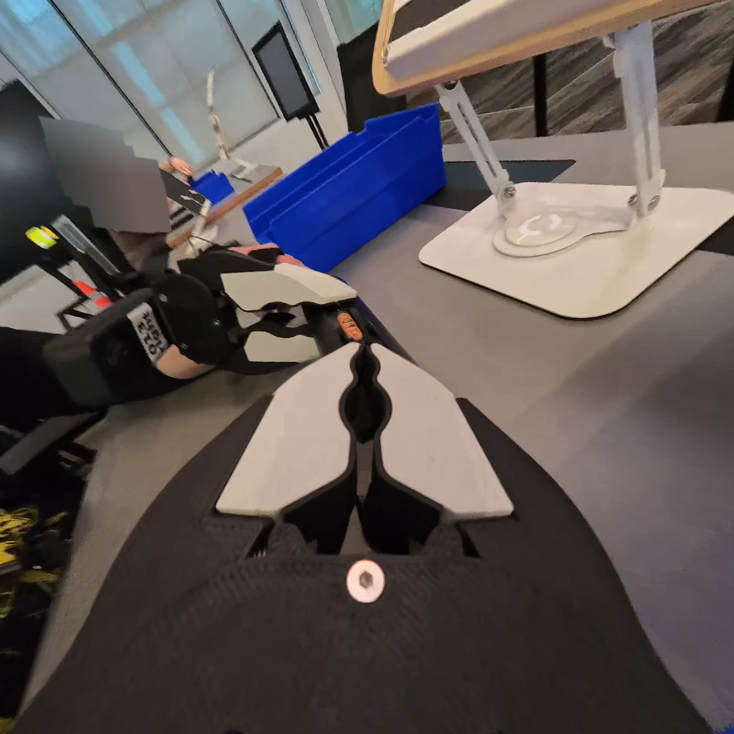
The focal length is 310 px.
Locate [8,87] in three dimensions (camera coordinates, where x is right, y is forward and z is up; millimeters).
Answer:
(-2660, 2288, 2075)

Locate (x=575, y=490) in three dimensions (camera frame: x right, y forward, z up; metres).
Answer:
(0.109, 0.161, -0.065)

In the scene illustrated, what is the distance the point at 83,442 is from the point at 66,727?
76.3cm

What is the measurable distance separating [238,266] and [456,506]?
198mm

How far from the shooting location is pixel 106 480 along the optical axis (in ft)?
1.146

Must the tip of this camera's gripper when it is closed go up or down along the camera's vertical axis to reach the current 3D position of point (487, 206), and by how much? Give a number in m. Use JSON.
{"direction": "up", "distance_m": 0.189}

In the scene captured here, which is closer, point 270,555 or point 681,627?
point 270,555

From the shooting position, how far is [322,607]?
46 mm

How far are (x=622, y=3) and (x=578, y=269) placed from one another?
0.154m

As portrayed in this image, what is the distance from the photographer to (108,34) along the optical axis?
3.319 m

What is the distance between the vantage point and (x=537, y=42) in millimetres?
169

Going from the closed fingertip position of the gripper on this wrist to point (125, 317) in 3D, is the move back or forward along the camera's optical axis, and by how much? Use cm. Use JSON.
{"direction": "forward", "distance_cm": 5.1}

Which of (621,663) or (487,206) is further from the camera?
(487,206)

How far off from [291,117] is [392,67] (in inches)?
70.55

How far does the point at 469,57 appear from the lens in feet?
0.673

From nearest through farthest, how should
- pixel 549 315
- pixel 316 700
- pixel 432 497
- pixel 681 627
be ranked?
pixel 316 700
pixel 432 497
pixel 681 627
pixel 549 315

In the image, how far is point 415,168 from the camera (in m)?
0.439

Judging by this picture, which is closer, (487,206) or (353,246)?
(487,206)

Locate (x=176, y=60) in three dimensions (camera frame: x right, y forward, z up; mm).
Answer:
(-2246, 3637, 3614)

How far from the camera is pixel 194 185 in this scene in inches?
79.36

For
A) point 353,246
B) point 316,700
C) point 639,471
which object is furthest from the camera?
point 353,246

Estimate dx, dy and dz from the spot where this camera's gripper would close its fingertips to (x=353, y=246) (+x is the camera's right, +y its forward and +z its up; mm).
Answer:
(-20, 314, 171)

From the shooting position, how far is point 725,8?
226.8 centimetres

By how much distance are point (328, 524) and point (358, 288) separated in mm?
346

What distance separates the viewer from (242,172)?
2.186 metres

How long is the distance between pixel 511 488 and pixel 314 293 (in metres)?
0.165

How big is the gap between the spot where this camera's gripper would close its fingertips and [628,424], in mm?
153
